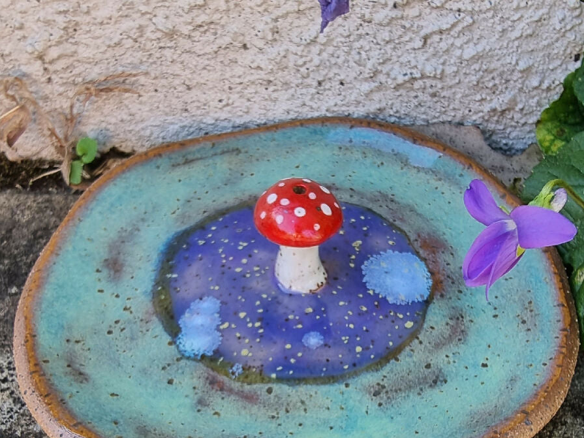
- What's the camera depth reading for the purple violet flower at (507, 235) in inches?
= 8.7
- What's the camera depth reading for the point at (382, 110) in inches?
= 12.9
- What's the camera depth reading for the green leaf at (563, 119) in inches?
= 11.9
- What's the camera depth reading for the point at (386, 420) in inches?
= 10.0
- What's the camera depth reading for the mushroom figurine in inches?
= 9.7
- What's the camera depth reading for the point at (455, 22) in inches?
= 11.9
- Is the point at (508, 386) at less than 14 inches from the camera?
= Yes.
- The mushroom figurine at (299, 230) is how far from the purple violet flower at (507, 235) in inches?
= 1.9
